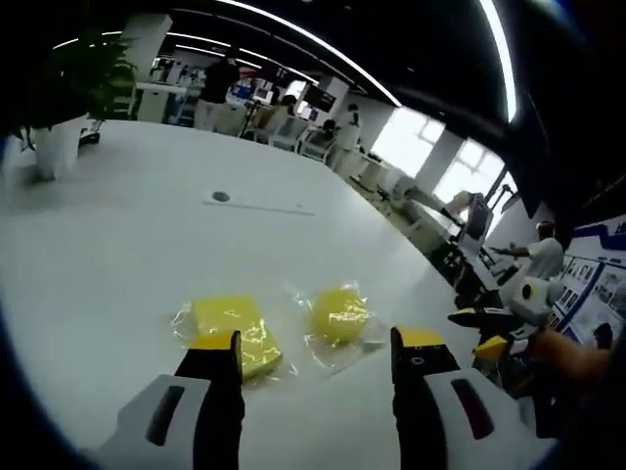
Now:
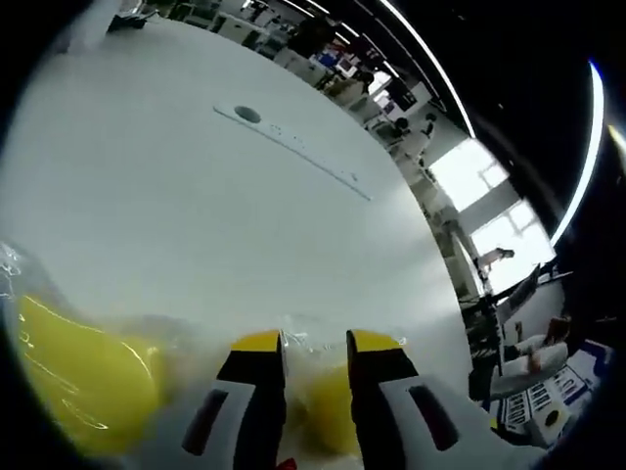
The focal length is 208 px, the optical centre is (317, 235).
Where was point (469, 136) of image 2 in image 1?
[395, 107]
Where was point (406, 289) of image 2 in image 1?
[359, 258]
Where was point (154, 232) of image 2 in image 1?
[223, 273]
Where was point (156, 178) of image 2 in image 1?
[208, 251]
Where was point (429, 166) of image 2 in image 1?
[371, 149]
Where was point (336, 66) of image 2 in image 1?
[254, 96]
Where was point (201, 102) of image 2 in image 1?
[194, 200]
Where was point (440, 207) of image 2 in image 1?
[395, 181]
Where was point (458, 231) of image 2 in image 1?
[418, 195]
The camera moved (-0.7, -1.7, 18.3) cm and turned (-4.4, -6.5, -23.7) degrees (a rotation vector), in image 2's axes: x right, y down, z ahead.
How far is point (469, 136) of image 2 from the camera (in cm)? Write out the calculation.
Match in image 1: (395, 107)
Lens distortion: too large to triangulate
Depth by eye ≈ 391.7 cm
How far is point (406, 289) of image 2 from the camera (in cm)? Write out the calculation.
Match in image 1: (359, 258)
Lens distortion: too large to triangulate
Depth by eye ≈ 28.9 cm
